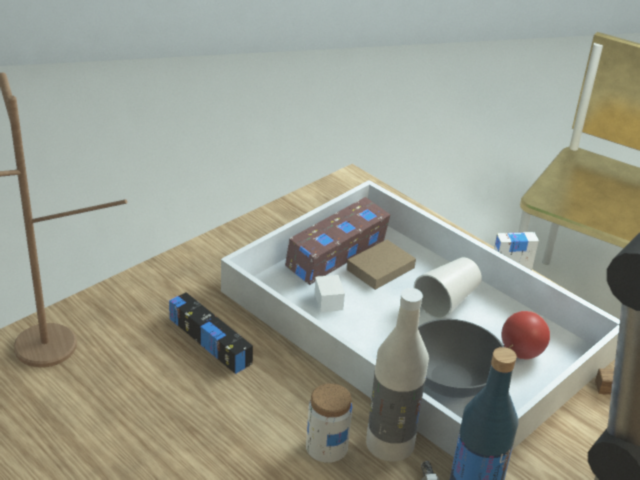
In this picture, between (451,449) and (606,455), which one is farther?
(451,449)

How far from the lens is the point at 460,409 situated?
1647 millimetres

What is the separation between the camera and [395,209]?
79.55 inches

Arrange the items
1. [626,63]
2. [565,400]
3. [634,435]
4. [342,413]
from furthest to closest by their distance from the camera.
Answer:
[626,63]
[565,400]
[342,413]
[634,435]

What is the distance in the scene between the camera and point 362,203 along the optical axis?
1982 mm

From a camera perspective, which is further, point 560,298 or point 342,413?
point 560,298

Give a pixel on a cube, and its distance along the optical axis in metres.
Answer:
[604,381], 1.681 metres

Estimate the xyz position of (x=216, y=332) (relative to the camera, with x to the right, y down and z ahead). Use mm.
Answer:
(-175, 156, 1703)

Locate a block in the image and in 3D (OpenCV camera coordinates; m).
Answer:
[329, 293], at (0.017, 0.096, 1.808)

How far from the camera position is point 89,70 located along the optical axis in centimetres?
443.0

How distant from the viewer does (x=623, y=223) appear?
113.45 inches

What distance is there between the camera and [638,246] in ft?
3.844

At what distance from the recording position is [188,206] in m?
3.630

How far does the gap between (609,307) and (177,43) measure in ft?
7.560

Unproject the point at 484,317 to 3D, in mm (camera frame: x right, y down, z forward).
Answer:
(300, 141, 1840)

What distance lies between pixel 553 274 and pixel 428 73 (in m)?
1.492

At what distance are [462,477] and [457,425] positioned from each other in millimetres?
122

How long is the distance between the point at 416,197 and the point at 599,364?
6.825 ft

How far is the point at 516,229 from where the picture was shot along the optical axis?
3.633m
